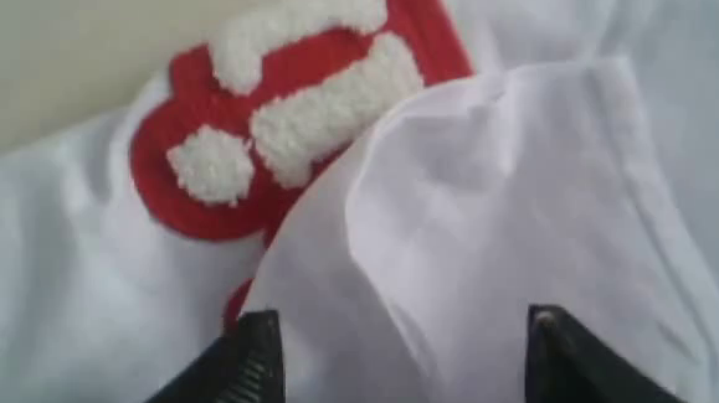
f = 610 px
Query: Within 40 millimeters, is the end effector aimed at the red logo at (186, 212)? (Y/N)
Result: N.
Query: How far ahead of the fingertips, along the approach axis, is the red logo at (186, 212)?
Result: I'd say 0.053 meters.
